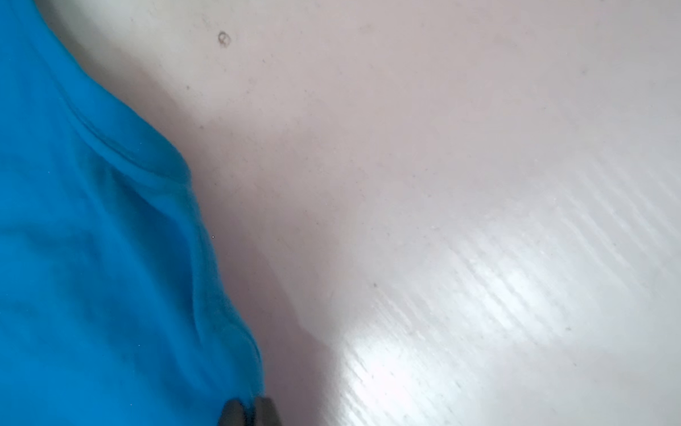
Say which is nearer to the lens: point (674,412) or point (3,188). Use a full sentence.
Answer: Looking at point (674,412) and point (3,188), the camera sits closer to point (3,188).
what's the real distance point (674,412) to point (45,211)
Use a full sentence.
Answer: Between point (674,412) and point (45,211), the distance is 22.4 centimetres.
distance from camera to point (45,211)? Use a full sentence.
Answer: As far as I can tell, point (45,211) is 12.6 centimetres from the camera.
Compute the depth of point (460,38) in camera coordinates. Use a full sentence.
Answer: Point (460,38) appears at a camera distance of 14.2 centimetres.
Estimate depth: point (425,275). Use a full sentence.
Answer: From the viewpoint of this photo, point (425,275) is 15.1 centimetres away.
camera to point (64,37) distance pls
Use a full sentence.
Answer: From where the picture was taken, point (64,37) is about 14.3 centimetres away.
